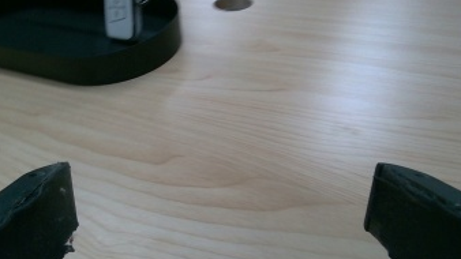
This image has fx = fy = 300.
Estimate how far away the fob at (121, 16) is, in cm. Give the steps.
True span ≈ 3.7 cm
Edge pixels: (105, 16), (141, 16)
Span in the image = 141 − 105 = 36 px
Depth = focal length × true span ÷ span in the image = 300 × 3.7 ÷ 36 = 30.8 cm
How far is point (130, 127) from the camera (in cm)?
22.7
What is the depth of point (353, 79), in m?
0.242
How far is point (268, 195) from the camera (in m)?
0.175
